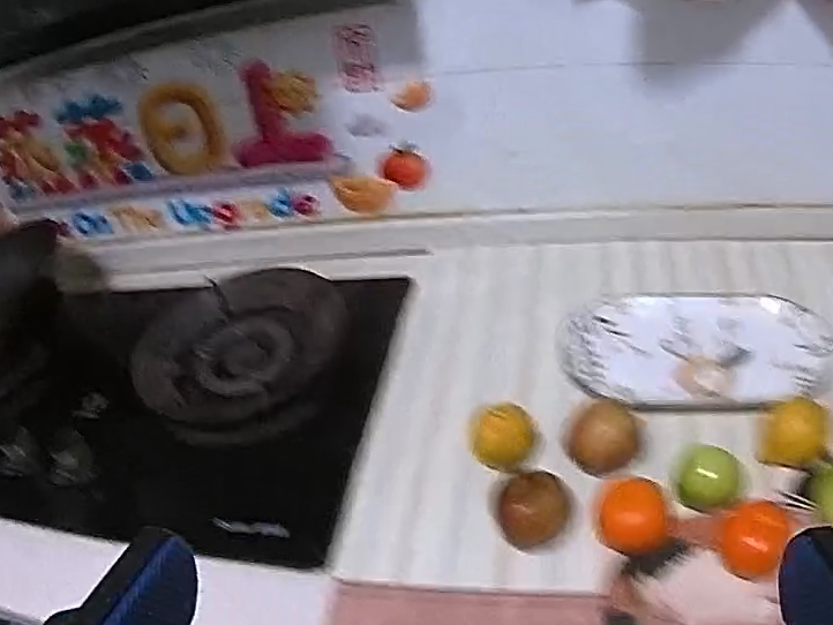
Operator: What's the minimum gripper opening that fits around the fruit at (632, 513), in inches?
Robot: 2.4 inches
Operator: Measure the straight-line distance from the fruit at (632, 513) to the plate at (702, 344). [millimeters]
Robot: 246 millimeters
